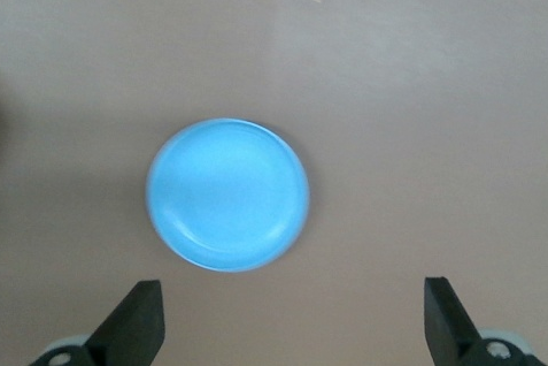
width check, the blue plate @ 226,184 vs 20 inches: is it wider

no

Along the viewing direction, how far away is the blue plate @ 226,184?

The camera is 576 millimeters from the blue plate @ 226,184.

